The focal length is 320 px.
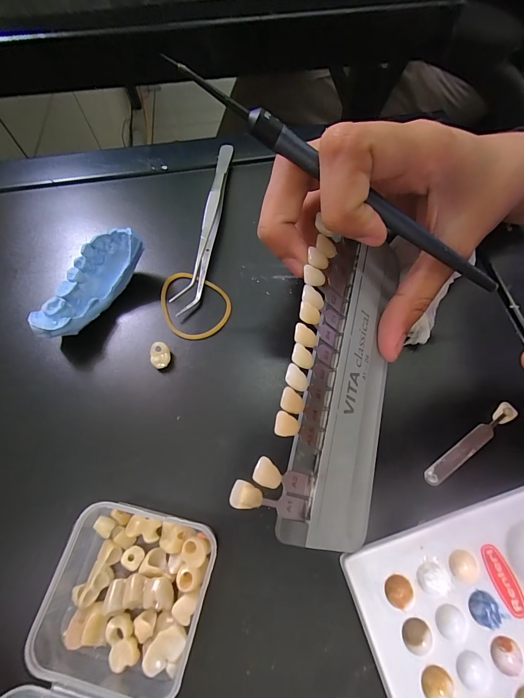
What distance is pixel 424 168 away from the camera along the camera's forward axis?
0.388ft

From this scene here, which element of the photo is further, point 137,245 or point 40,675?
point 137,245

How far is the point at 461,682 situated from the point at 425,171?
0.590 feet

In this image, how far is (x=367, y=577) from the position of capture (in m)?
0.120

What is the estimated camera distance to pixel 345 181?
106 mm

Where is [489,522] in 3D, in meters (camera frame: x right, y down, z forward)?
(0.091, 0.069, 0.128)

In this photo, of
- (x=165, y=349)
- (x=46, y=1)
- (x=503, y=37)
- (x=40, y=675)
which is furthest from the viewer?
(x=503, y=37)

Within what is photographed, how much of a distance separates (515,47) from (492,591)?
57.4 centimetres

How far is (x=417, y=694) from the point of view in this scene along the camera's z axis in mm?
108

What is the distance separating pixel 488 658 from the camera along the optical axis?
111 mm

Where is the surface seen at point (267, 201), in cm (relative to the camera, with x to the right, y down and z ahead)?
(0.2, -5.8, 12.6)

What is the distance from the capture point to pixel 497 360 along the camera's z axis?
194 millimetres

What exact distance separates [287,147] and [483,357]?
17.1 centimetres

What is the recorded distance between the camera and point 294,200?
0.124 metres

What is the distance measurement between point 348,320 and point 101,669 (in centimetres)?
16.3

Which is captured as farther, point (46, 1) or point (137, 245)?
point (46, 1)

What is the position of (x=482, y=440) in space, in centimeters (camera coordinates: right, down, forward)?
(10.1, 4.2, 14.8)

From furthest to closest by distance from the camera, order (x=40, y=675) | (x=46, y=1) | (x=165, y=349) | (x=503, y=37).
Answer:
1. (x=503, y=37)
2. (x=46, y=1)
3. (x=165, y=349)
4. (x=40, y=675)

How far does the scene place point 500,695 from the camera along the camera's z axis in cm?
10.7

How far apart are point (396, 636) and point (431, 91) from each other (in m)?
0.736

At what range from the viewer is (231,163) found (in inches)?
9.27

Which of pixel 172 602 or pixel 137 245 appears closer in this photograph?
pixel 172 602

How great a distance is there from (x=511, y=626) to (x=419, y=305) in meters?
0.125
